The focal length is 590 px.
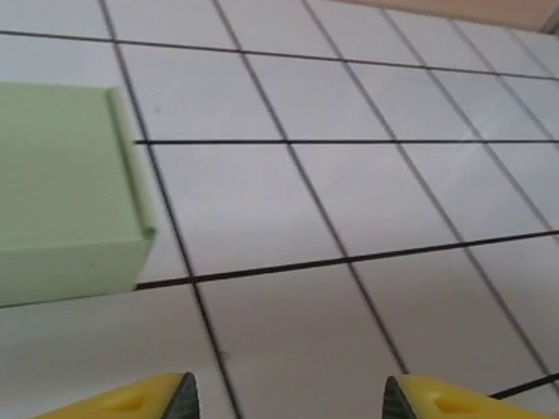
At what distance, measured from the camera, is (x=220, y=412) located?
0.267 metres

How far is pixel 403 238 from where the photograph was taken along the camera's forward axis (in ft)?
1.274

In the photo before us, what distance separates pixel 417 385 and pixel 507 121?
0.517 metres

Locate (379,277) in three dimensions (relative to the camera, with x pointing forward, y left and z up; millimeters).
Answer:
(358, -61, -41)

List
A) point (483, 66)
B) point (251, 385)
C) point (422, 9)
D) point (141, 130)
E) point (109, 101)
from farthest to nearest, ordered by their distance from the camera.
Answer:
point (422, 9) → point (483, 66) → point (141, 130) → point (109, 101) → point (251, 385)

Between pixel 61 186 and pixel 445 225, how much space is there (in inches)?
10.34

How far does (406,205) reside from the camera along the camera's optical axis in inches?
16.20

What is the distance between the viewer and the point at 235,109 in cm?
41.1

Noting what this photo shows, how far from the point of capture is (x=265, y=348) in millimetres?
296

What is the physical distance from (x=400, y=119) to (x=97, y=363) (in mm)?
319

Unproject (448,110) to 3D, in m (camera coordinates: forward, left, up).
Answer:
(0.522, -0.151, 0.089)

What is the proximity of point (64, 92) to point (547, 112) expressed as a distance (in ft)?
1.597

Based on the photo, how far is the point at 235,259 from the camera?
1.068 ft

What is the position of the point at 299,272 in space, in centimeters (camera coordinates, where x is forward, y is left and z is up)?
(33.6, -1.1, -3.6)

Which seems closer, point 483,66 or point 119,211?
point 119,211

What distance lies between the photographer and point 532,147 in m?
0.536

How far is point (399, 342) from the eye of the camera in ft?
1.084

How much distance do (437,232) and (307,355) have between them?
151mm

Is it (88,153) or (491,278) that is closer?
(88,153)

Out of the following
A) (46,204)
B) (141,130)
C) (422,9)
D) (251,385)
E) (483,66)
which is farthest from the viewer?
(422,9)

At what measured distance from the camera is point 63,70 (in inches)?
14.69

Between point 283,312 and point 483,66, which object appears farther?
point 483,66

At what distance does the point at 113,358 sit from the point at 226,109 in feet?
0.661
